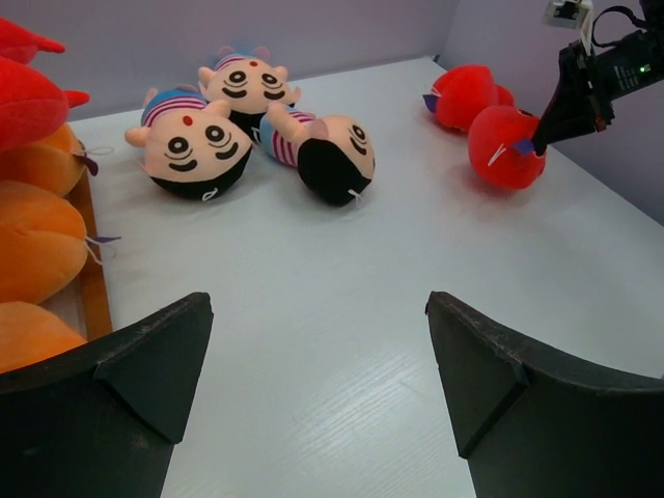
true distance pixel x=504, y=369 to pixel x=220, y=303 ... 0.374 m.
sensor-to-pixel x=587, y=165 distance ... 0.767 m.
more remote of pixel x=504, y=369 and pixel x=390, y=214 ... Pixel x=390, y=214.
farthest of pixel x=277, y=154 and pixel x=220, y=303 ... Pixel x=277, y=154.
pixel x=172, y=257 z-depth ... 0.449 m.
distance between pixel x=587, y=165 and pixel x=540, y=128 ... 0.317 m.
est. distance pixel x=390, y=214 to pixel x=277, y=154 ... 0.175 m.
